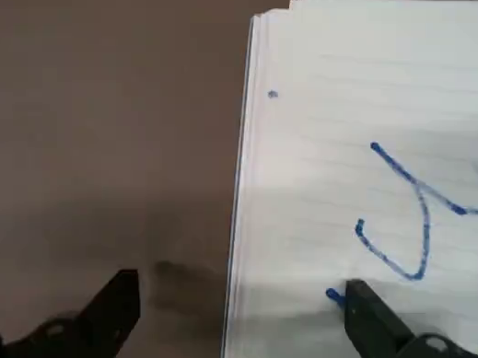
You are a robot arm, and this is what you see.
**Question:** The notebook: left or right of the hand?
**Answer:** right

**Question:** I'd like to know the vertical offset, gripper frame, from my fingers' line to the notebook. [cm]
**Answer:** 4.9 up

